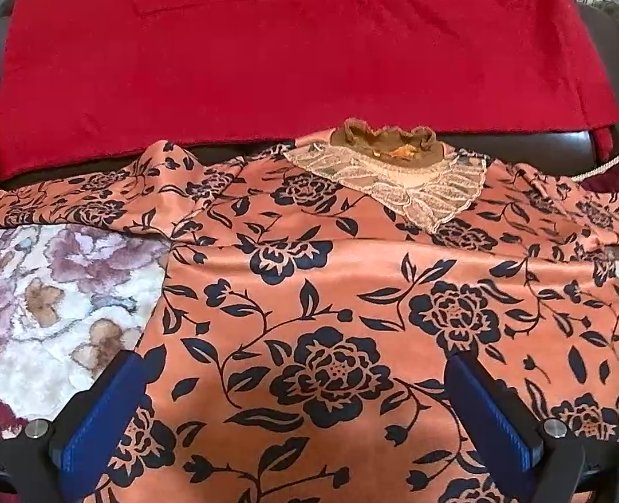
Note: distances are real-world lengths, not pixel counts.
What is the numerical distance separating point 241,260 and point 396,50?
0.42 metres

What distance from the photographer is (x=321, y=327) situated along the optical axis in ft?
0.80

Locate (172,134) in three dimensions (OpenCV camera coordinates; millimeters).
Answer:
(-208, -178, 491)

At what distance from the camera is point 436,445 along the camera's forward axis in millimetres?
172

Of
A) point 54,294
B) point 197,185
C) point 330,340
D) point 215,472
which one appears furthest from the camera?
point 197,185

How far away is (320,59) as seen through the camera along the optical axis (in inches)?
18.88

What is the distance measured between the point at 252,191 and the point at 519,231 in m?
0.31

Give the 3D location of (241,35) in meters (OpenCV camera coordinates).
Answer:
(-0.101, -0.337, 0.471)

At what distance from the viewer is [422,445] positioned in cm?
17.3

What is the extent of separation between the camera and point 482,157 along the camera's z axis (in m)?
0.47

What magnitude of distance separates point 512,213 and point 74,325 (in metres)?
0.47

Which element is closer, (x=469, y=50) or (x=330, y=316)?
(x=330, y=316)

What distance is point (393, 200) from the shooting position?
35.9cm

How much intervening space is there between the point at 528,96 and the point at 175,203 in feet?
1.90

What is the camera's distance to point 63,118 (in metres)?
0.47

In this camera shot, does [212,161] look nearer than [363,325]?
No

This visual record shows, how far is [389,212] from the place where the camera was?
0.34 metres

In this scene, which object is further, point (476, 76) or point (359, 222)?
point (476, 76)

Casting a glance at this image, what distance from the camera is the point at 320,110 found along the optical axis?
0.49 meters

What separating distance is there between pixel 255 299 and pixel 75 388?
16.6 cm

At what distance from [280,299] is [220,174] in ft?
0.74

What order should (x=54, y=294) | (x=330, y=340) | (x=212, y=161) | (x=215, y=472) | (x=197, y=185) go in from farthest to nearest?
1. (x=212, y=161)
2. (x=197, y=185)
3. (x=54, y=294)
4. (x=330, y=340)
5. (x=215, y=472)

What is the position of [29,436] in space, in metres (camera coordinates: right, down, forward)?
(-0.066, 0.045, 0.056)
